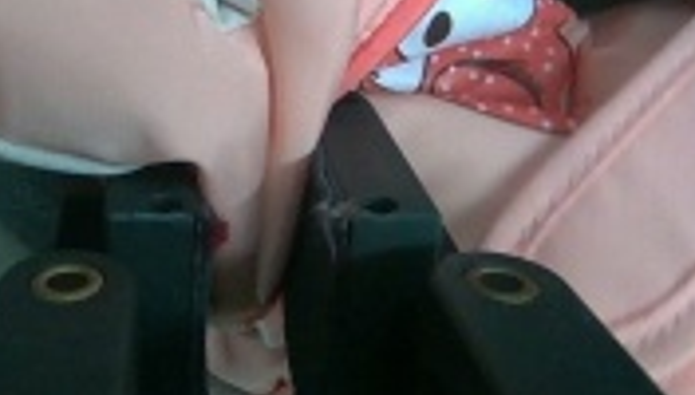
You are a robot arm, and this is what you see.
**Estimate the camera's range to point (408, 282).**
2.9 in

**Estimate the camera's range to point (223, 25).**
3.0 in

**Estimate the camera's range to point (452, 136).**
3.7 in

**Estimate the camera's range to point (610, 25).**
4.3 in

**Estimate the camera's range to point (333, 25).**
3.1 in

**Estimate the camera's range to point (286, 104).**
3.2 in

